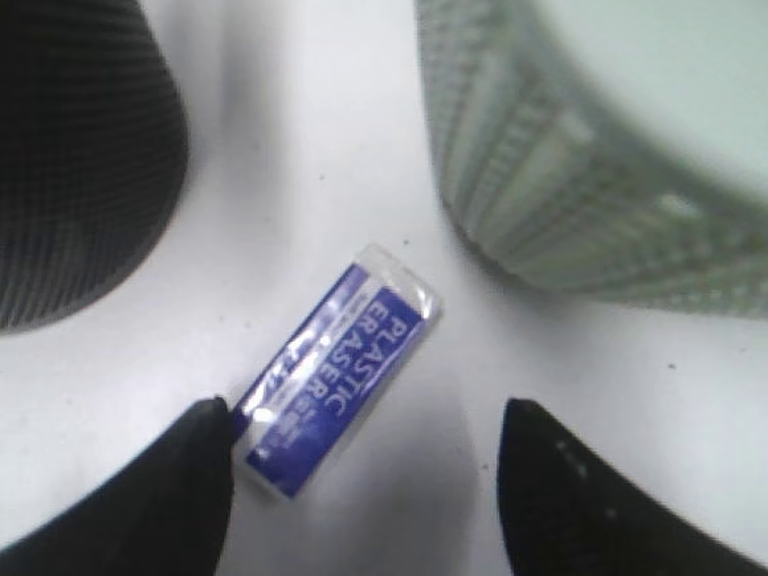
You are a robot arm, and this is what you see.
How far is the eraser seen at (x=339, y=367) in front of your fingers, counting only the gripper's forward direction? Answer in a sentence. Moving straight along its axis, the tool tip reaches the level of the eraser seen at (x=339, y=367) after 0.6 inches.
How far must the end effector travel sideways and vertically to aim directly at the eraser seen at (x=339, y=367)? Answer in a sentence. You point straight at the eraser seen at (x=339, y=367) after moving 0.2 inches to the left and 0.3 inches up.
lateral/vertical alignment correction for the basket seen at (x=562, y=176)
Answer in a sentence. The lateral and vertical move bringing the gripper in line with the basket seen at (x=562, y=176) is 0.7 inches to the right and 2.3 inches up.
how far away is the basket seen at (x=562, y=176) from the camera in this shot
Answer in a sentence. From the lens, the basket seen at (x=562, y=176) is about 2.5 inches away.
